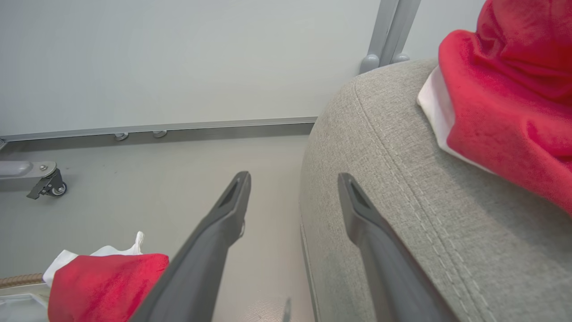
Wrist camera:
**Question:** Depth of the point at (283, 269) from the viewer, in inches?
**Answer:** ~16.1 inches

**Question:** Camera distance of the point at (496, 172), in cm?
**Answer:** ~10.1 centimeters

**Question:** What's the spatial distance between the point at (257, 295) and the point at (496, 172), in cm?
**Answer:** ~39.2 centimeters

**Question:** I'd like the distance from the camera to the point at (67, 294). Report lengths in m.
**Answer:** ~0.221 meters

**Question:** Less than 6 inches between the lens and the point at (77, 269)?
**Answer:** no

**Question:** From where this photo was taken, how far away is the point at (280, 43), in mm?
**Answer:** ~444 millimeters

